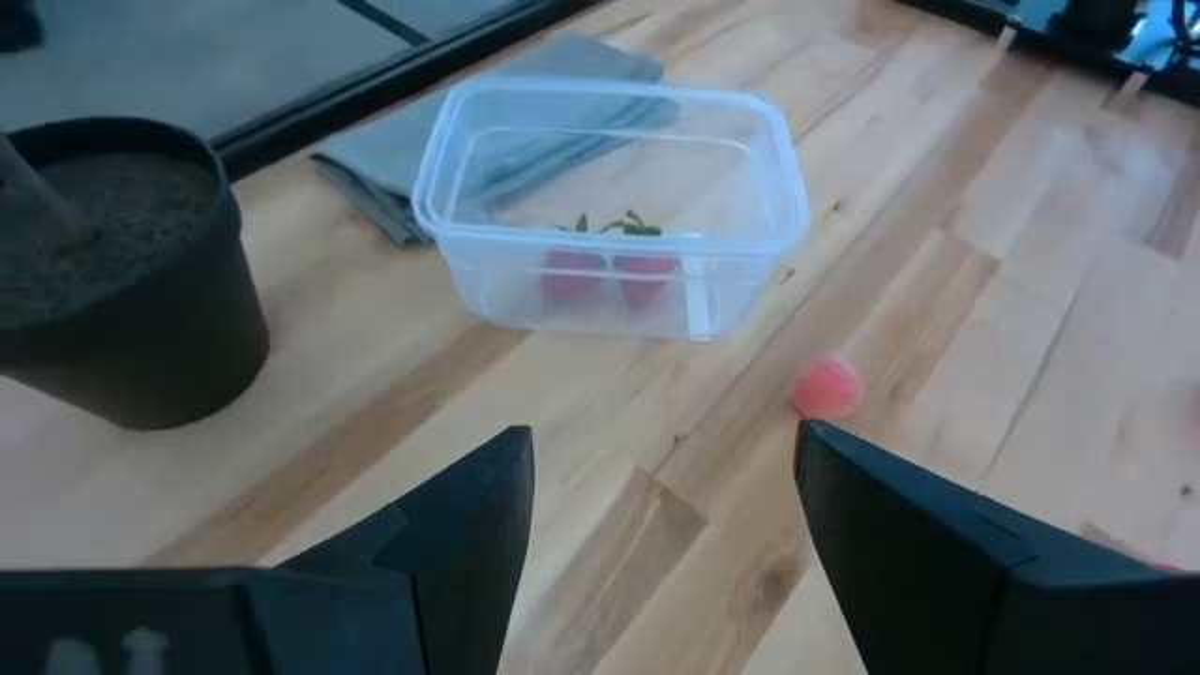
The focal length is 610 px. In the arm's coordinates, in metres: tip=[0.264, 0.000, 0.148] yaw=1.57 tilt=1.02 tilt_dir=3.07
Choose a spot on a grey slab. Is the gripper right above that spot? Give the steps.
Grey slab: pixel (503, 135)
Spot straight below the gripper: (587, 647)
Error right in the picture ~ -0.057 m
Error up in the picture ~ 0.251 m
Picture right, in the arm's axes = (cos(yaw), sin(yaw)) = (cos(1.57), sin(1.57)) = (0.001, 1.000)
Picture up, in the arm's axes = (-sin(yaw), cos(yaw)) = (-1.000, 0.001)
Move = error right * picture right + error up * picture up = -0.057 * (0.001, 1.000) + 0.251 * (-1.000, 0.001) = (-0.251, -0.057) m
Target = tip + move = (0.264, 0.000) + (-0.251, -0.057) = (0.013, -0.057) m
Length of the move = sqrt((-0.251)**2 + (-0.057)**2) = 0.257 m
Lined up (within 0.02 m)? 0.257 >= 0.02, so no
